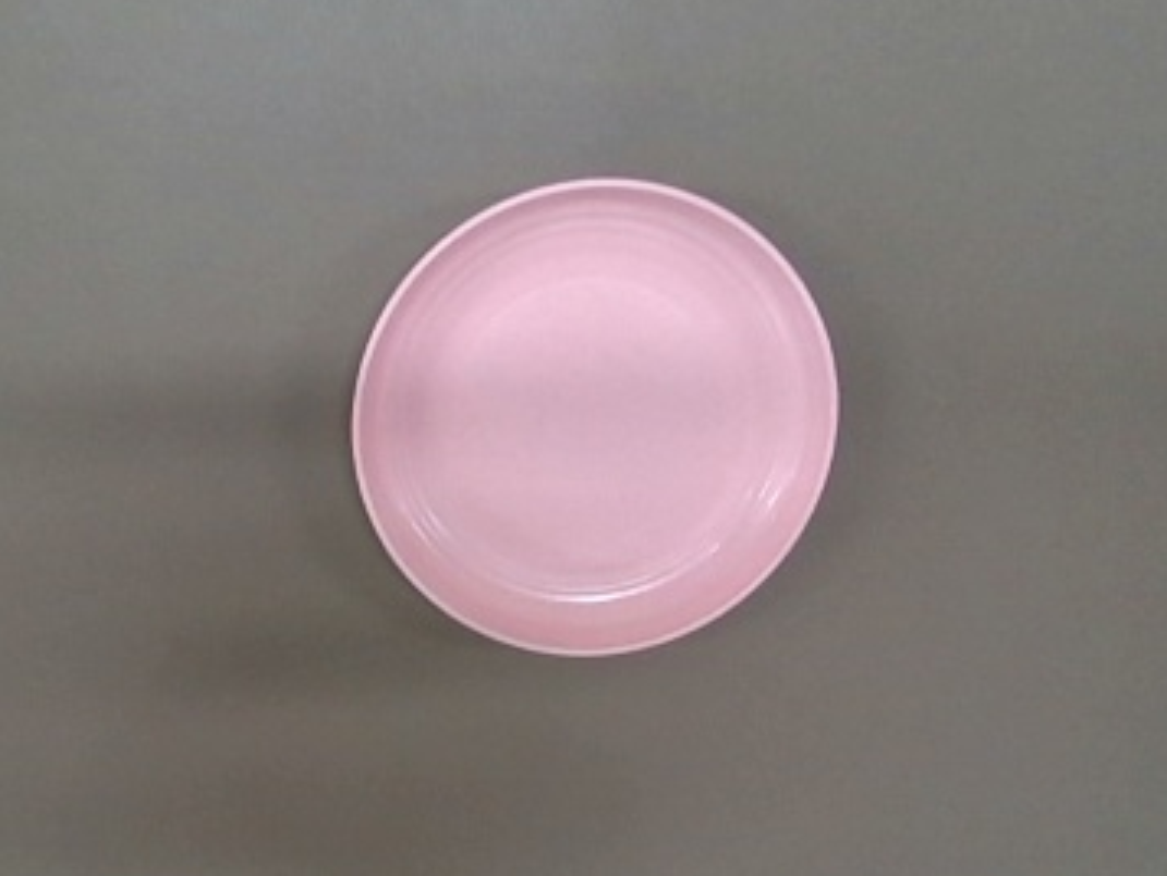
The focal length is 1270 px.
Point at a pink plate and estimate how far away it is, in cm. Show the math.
Location: (596, 400)
Edges: (354, 416), (835, 416)
Size in the image = 835 - 354 = 481 px
Real size ≈ 19.9 cm
Distance from the camera = focal length * real size / size in the image = 1270 * 19.9 / 481 = 52.5 cm
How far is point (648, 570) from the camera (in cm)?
56.0
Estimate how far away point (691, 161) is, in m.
0.503
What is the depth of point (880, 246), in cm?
51.6
